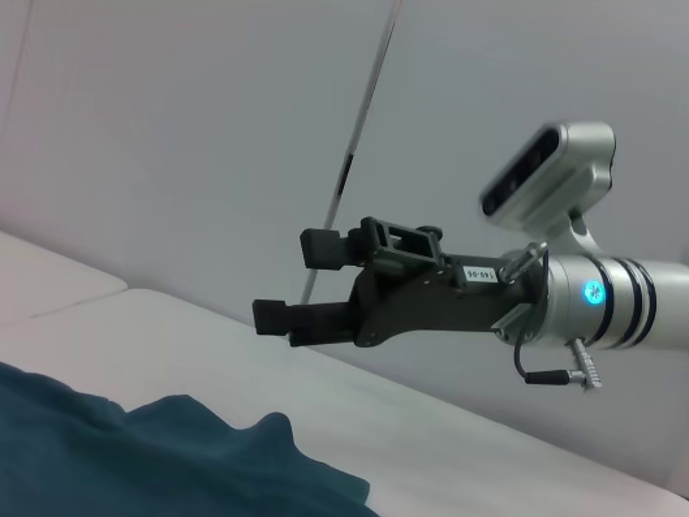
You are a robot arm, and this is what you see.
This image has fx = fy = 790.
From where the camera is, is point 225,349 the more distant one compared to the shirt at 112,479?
yes
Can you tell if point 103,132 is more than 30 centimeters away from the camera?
yes
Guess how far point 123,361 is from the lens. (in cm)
about 63.6 centimeters
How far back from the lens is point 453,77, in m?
about 0.726 meters
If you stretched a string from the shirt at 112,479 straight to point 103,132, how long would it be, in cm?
about 48.3 centimeters
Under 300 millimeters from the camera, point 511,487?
no
